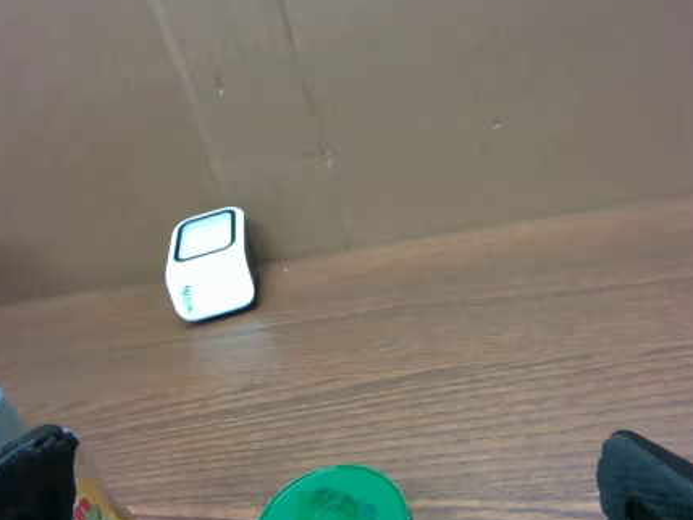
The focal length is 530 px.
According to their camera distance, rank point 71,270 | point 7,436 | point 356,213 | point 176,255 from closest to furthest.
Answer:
point 7,436 → point 176,255 → point 356,213 → point 71,270

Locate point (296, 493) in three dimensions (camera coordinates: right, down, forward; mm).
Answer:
(-21, 100, 224)

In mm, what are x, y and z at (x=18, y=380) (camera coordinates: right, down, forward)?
(-361, 133, 574)

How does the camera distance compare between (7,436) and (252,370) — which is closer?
(7,436)

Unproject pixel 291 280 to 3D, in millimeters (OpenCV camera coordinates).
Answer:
(-65, 24, 623)

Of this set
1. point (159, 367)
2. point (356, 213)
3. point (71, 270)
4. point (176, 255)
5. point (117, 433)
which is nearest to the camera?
point (117, 433)

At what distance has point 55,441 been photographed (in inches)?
3.32

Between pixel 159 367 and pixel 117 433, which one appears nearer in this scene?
pixel 117 433

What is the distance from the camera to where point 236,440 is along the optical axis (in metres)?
0.39

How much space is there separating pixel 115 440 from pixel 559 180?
0.51 metres

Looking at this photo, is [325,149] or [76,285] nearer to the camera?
[325,149]

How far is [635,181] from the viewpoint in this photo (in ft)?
1.84

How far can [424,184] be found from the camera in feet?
2.00

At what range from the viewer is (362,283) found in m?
0.57

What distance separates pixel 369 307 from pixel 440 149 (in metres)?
0.20

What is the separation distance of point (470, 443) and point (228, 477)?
16.6 cm

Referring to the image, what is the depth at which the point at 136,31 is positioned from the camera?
1.947 ft

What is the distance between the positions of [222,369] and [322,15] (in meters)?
0.37

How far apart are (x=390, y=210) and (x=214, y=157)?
226 millimetres

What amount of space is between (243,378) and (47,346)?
1.068 ft

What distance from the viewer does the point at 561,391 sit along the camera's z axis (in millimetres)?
348

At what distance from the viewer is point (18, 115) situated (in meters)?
0.68

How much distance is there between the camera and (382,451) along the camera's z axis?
13.54 inches
